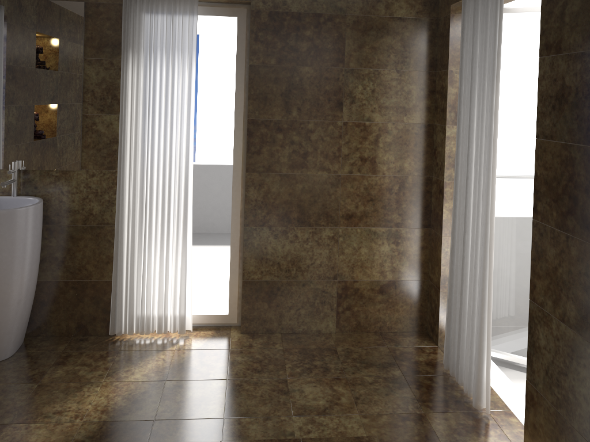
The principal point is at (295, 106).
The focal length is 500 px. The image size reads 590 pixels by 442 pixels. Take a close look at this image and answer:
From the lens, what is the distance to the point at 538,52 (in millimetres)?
3003

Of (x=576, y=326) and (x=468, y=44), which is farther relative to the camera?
(x=468, y=44)

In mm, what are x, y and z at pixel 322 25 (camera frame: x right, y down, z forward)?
(182, -538, 3307)

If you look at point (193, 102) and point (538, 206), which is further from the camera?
point (193, 102)

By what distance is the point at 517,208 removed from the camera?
3.06 meters

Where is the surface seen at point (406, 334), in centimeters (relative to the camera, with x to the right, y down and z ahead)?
(75, 154, 337)

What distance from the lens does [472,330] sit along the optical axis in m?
2.63

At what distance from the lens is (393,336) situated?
131 inches

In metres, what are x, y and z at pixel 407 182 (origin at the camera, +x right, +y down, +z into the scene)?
(0.76, 0.51, 3.38)

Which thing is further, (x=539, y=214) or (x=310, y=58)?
(x=310, y=58)

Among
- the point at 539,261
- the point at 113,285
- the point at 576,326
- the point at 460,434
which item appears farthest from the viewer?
the point at 113,285

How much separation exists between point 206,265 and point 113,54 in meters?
2.39

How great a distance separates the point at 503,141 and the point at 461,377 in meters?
1.38

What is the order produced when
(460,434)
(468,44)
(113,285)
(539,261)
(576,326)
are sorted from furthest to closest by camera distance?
(113,285), (468,44), (460,434), (539,261), (576,326)

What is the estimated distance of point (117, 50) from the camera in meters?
3.19

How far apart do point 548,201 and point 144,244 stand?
92.5 inches

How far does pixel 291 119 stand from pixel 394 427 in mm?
1792

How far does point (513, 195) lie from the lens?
307cm

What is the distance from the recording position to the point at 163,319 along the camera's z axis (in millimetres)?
3201

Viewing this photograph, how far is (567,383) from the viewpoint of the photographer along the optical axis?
1.93 metres

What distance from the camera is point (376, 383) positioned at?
2771 mm

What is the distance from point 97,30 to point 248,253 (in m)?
1.74

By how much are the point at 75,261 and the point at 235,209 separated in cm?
106
